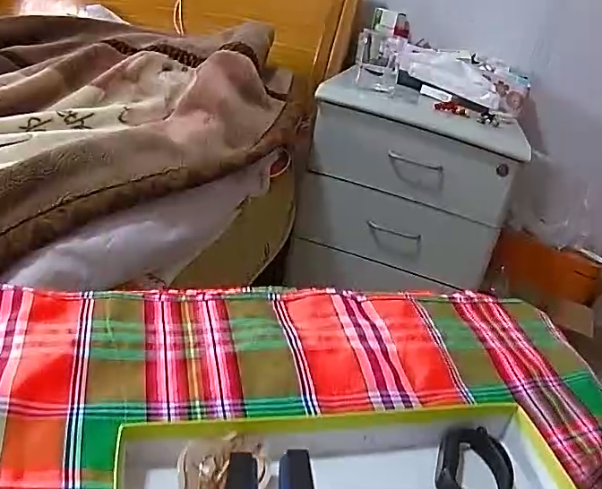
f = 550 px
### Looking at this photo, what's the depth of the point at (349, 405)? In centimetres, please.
37.6

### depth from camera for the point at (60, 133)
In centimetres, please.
84.3

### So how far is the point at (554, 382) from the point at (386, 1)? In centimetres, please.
114.9

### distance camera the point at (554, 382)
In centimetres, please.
44.8

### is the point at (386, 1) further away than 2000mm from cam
No

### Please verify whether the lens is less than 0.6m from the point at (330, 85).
No

